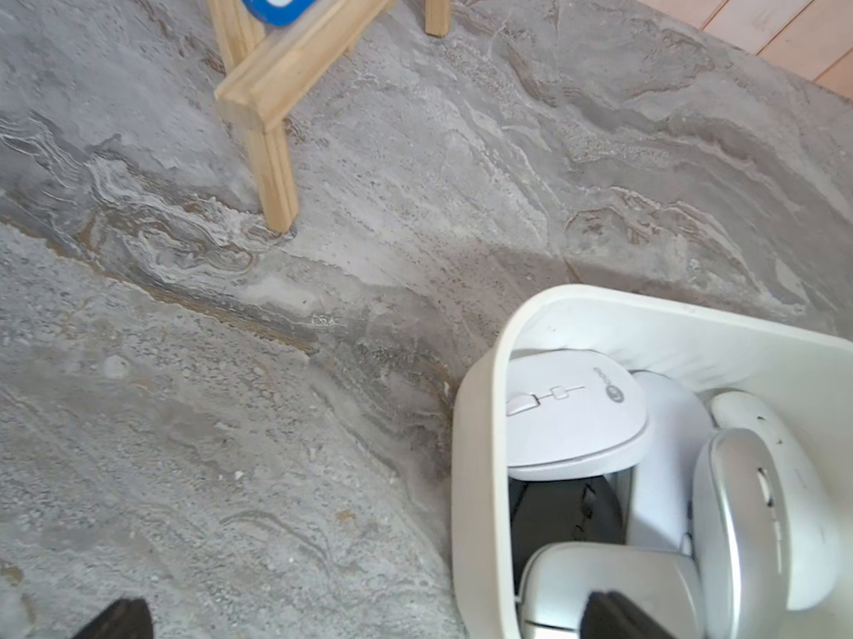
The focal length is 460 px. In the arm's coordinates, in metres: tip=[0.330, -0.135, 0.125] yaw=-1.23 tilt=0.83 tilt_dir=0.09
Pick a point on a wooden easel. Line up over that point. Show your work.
Wooden easel: at (281, 62)
Spot straight below the gripper: (299, 562)
Gap right in the image ≈ -0.024 m
Gap up in the image ≈ 0.159 m
Image right, in the arm's axes = (cos(yaw), sin(yaw)) = (cos(-1.23), sin(-1.23)) = (0.334, -0.942)
Image up, in the arm's axes = (-sin(yaw), cos(yaw)) = (0.942, 0.334)
Move = gap right × image right + gap up × image up = -0.024 × (0.334, -0.942) + 0.159 × (0.942, 0.334) = (0.142, 0.076) m
New position = tip + move = (0.330, -0.135) + (0.142, 0.076) = (0.472, -0.059) m
Distance to move = √(0.142² + 0.076²) = 0.161 m
Lined up before moving (within 0.02 m)? 0.161 ≥ 0.02, so no
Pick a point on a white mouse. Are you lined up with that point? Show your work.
White mouse: at (735, 408)
Spot straight below the gripper: (299, 562)
Gap right in the image ≈ 0.238 m
Gap up in the image ≈ 0.070 m
Image right, in the arm's axes = (cos(yaw), sin(yaw)) = (cos(-1.23), sin(-1.23)) = (0.334, -0.942)
Image up, in the arm's axes = (-sin(yaw), cos(yaw)) = (0.942, 0.334)
Move = gap right × image right + gap up × image up = 0.238 × (0.334, -0.942) + 0.070 × (0.942, 0.334) = (0.145, -0.201) m
New position = tip + move = (0.330, -0.135) + (0.145, -0.201) = (0.475, -0.336) m
Distance to move = √(0.145² + (-0.201)²) = 0.248 m
Lined up (within 0.02 m)? 0.248 ≥ 0.02, so no
